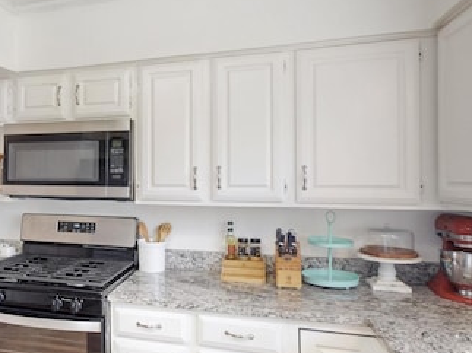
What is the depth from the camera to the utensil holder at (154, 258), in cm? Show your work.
Opposite edges: (151, 240), (151, 273)
Real span parallel to the image plane ≈ 19.2 cm
Span in pixels = 273 - 240 = 33 px
Focal length ≈ 370 px
Depth = focal length × real span / span in pixels = 370 × 19.2 / 33 = 215.3 cm
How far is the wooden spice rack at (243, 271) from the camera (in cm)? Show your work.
Opposite edges: (220, 271), (266, 271)
Real span parallel to the image plane ≈ 24.6 cm
Span in pixels = 266 - 220 = 46 px
Depth = focal length × real span / span in pixels = 370 × 24.6 / 46 = 197.9 cm
